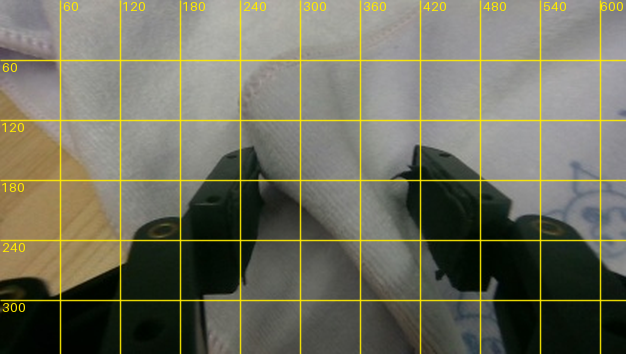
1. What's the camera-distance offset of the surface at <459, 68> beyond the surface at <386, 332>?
Looks like 3.4 centimeters.
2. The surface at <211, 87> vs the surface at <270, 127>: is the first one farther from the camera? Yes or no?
yes
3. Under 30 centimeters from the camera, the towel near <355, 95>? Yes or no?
yes
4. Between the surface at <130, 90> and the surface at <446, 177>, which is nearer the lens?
The surface at <446, 177> is closer to the camera.
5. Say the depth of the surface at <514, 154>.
About 10.9 centimeters from the camera.
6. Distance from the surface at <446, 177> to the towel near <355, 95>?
About 5.0 centimeters.
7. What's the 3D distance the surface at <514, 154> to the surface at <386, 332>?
My estimate is 7.4 centimeters.
